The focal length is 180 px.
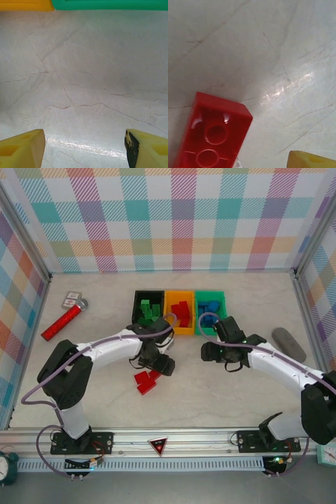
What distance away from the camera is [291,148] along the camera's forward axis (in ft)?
0.47

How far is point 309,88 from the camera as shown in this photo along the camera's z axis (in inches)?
5.18

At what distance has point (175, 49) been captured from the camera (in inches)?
3.86

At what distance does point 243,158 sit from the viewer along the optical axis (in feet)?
0.43

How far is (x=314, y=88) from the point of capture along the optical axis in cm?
13.3

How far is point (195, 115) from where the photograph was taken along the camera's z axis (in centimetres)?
9.0

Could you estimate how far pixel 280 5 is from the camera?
110 mm

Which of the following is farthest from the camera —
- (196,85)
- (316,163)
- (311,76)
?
(311,76)

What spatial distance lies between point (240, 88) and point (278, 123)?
4.0 centimetres

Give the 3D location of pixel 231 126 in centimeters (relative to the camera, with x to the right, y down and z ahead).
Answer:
(-1.1, 2.3, 9.7)

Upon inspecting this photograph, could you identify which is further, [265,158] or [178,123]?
[265,158]

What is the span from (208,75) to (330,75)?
8.3 cm

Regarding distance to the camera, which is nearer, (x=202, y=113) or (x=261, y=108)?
(x=202, y=113)

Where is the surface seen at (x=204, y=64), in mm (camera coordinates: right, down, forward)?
(-28, -12, 105)

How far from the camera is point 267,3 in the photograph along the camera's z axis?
10.7 cm

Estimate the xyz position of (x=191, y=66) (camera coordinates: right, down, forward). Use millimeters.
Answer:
(-36, -10, 103)

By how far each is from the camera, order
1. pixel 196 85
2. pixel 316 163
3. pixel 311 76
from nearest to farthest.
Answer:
pixel 316 163
pixel 196 85
pixel 311 76

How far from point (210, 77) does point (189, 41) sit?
0.02 meters

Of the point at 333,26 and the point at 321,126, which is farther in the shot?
the point at 321,126

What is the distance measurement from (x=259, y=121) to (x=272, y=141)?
0.02m

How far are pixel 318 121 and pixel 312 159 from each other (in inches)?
2.53

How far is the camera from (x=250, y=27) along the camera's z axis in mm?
108

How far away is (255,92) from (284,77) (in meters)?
0.02
